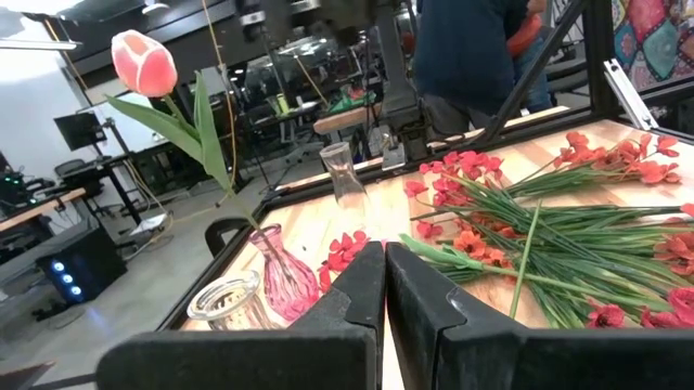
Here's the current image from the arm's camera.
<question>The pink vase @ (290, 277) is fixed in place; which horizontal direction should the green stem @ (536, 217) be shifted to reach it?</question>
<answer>Left</answer>
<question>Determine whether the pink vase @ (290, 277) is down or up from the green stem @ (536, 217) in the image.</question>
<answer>Down</answer>
